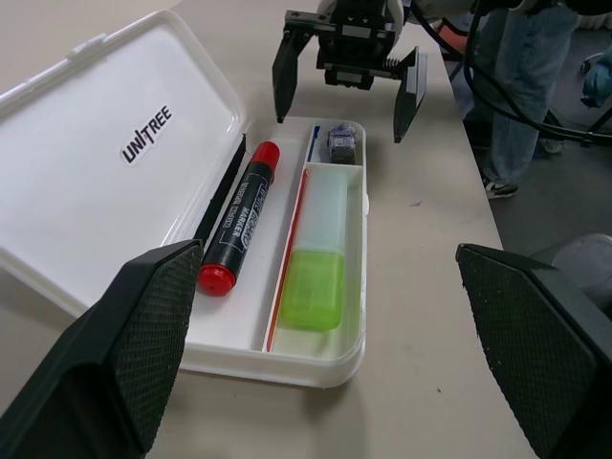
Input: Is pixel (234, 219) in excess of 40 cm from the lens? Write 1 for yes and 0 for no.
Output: 0
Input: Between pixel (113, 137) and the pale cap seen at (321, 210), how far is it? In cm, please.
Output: 11.8 cm
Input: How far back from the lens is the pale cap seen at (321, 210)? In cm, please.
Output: 22.2 cm
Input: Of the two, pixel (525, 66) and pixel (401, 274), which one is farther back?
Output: pixel (525, 66)
